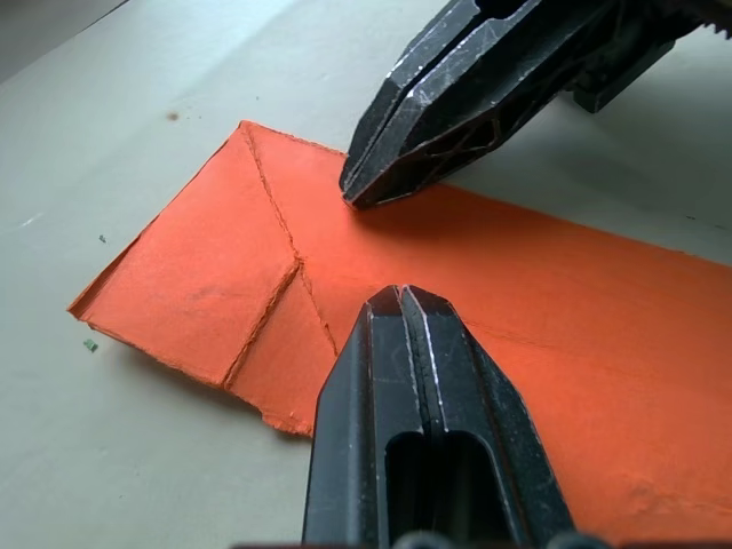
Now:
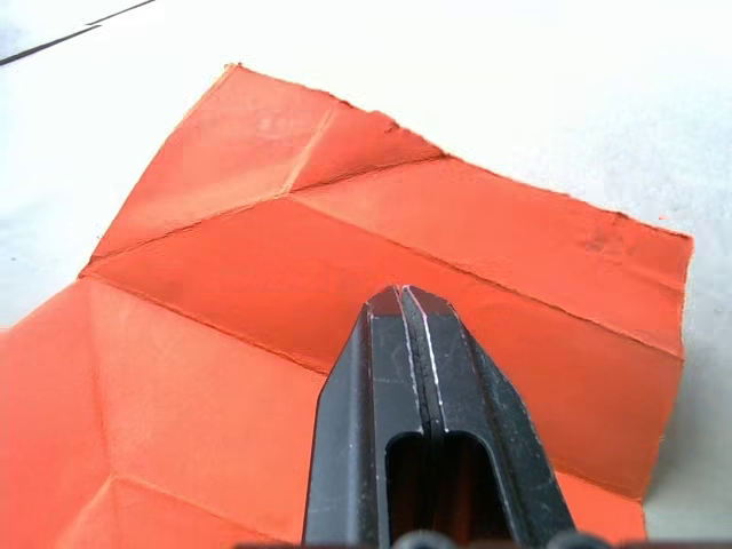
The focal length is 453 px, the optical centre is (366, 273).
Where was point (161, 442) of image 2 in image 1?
[331, 236]
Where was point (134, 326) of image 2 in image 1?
[298, 156]
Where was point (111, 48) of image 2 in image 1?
out of view
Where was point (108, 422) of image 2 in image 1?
[288, 225]
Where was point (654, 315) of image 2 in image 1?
out of view
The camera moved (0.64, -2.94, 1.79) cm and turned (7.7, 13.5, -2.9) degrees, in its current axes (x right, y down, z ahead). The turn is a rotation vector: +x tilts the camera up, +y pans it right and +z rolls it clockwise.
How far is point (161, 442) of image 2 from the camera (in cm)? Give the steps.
Match in image 1: (331, 236)
Lens distortion: small
Without the rotation = (331, 236) rotated by (-7.7, -13.5, 2.9) degrees = (220, 292)
Disparity in y = 292 - 442 = -150 px
Pixels from centre = 292 - 273 = 19 px
Depth = (focal length × move down - pixels from centre × move ahead) / disparity = (453 × (-2.94) - 19 × 1.79) / (-150) = (-1331.82 - 34.01) / (-150) = -1365.83 / (-150) = 9.1 cm
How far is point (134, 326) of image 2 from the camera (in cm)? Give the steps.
Match in image 1: (298, 156)
Lens distortion: small
Without the rotation = (298, 156) rotated by (-7.7, -13.5, 2.9) degrees = (191, 208)
Disparity in y = 208 - 326 = -118 px
Pixels from centre = 208 - 273 = -65 px
Depth = (focal length × move down - pixels from centre × move ahead) / disparity = (453 × (-2.94) - (-65) × 1.79) / (-118) = (-1331.82 - (-116.35)) / (-118) = -1215.47 / (-118) = 10.3 cm
